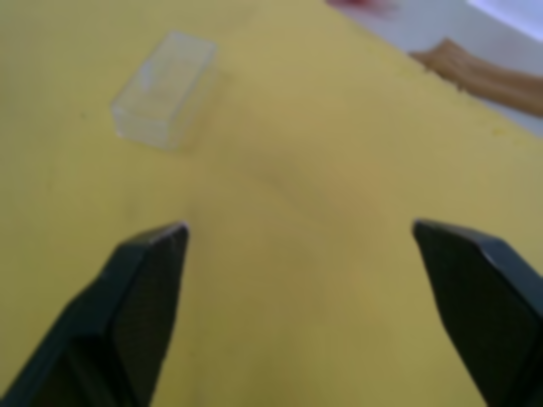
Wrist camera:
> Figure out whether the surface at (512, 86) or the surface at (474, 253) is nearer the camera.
The surface at (474, 253).
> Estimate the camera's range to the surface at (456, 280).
8.0 cm.
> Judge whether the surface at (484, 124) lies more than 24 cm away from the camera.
Yes.
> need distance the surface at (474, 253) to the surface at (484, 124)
29.0 cm.
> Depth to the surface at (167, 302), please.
8.3 cm.
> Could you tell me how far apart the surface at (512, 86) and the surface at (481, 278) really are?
38.4 cm.
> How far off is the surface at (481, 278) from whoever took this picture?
7.0 cm.
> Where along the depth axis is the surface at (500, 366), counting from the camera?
6.6 cm.
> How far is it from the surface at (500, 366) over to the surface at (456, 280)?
2.0 cm.
